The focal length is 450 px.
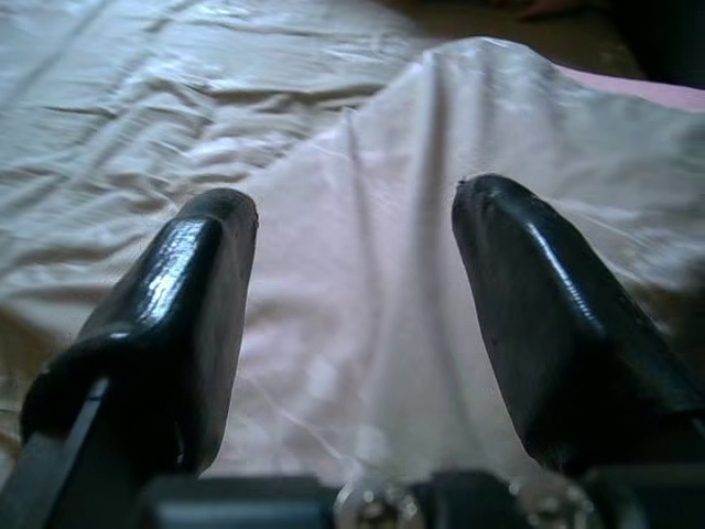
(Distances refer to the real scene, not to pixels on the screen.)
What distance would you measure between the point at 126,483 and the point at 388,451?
18.1cm

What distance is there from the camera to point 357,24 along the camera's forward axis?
77.3 cm

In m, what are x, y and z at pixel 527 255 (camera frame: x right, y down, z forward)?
(0.027, -0.001, 0.067)

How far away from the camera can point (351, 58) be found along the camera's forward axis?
0.70 metres

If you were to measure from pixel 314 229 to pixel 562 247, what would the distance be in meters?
0.29

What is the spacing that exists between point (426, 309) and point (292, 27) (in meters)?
0.68

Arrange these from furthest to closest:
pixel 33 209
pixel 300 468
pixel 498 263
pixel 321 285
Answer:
pixel 33 209 → pixel 321 285 → pixel 300 468 → pixel 498 263

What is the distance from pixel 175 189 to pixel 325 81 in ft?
0.95

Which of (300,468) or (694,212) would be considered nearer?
(300,468)

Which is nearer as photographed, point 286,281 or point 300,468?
point 300,468

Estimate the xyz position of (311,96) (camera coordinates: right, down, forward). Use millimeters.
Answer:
(-62, -244, 645)

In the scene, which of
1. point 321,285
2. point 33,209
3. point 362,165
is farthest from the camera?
point 33,209

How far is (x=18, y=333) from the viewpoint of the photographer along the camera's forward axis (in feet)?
1.02

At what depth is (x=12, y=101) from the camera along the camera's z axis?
64.2cm

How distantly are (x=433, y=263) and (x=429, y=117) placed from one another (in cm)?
18.8

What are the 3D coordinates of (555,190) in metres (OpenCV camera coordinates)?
(0.162, -0.057, 0.349)

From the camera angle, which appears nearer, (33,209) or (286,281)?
(286,281)

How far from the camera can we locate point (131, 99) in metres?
0.64

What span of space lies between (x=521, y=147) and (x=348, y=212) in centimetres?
17.0

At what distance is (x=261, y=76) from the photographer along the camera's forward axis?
67.5cm

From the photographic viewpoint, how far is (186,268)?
62 millimetres

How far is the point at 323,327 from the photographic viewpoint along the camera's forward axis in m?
0.28

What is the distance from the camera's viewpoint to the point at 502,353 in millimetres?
78
